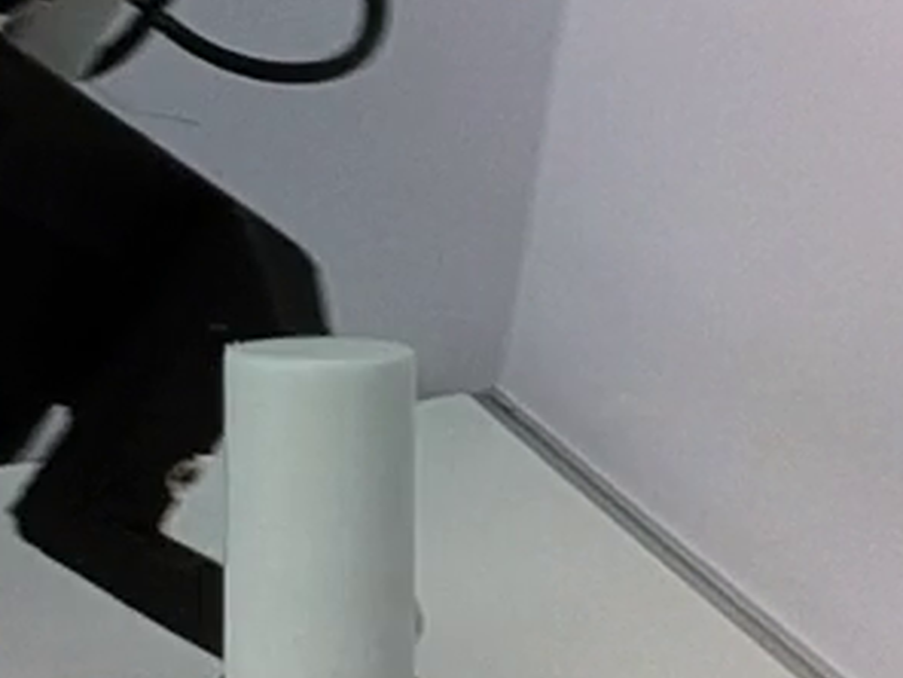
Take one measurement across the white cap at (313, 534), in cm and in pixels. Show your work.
True size ≈ 1.5 cm
Opposite edges: (227, 534), (413, 534)
Apparent size = 413 - 227 = 186 px
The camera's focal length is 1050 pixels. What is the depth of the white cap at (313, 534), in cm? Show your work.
Depth = focal length · true size / apparent size = 1050 · 1.5 / 186 = 8.5 cm
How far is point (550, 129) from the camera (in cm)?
90.8
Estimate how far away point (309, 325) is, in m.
0.16
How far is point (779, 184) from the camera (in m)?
0.68
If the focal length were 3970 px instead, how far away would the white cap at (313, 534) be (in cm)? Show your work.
Depth = focal length · true size / apparent size = 3970 · 1.5 / 186 = 32.0 cm
